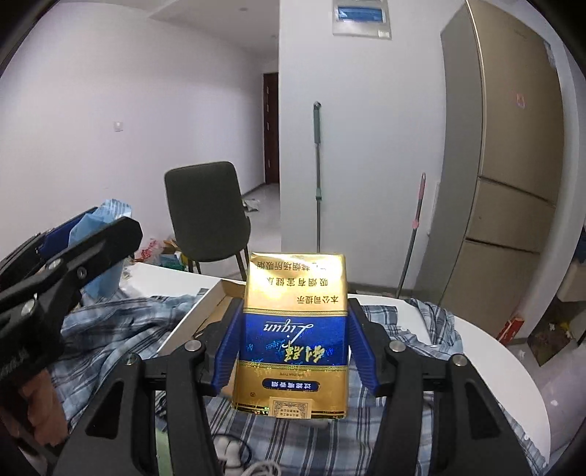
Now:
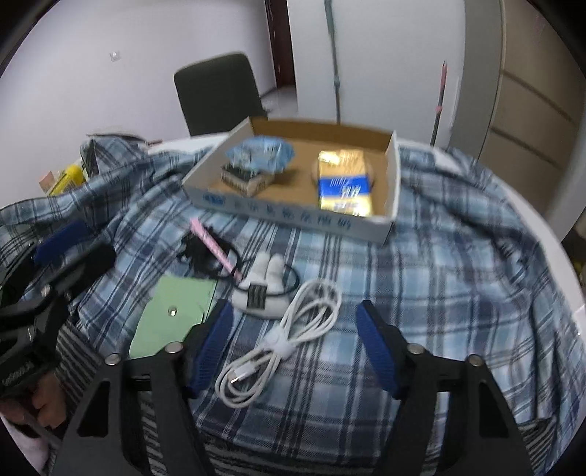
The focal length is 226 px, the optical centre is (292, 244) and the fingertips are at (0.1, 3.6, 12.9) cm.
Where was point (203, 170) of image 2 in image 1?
[176, 337]
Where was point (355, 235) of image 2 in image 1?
[301, 421]
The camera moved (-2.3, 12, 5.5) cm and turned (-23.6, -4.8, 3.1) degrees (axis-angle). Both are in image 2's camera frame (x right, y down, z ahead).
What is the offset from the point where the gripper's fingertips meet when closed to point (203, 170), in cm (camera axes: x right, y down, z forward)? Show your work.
In image 1: (176, 337)
Lens distortion: too large to triangulate
Estimated depth ≈ 27.5 cm
Right of the camera ≈ -11.9 cm
Down from the camera ≈ -9.9 cm
Offset = (right, down, depth) - fingertips = (-11.9, -9.9, 27.5) - (0.1, 3.6, 12.9) = (-12.0, -13.5, 14.6) cm
Is that point where the fingertips would close? no
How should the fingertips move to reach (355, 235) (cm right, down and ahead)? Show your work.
In image 1: (301, 421)
Lens distortion: too large to triangulate
Estimated depth ≈ 21.2 cm
Right of the camera ≈ 6.1 cm
Down from the camera ≈ -0.8 cm
Offset = (right, down, depth) - fingertips = (6.1, -0.8, 21.2) - (0.1, 3.6, 12.9) = (6.0, -4.4, 8.3) cm
Is that point where the fingertips would close? no
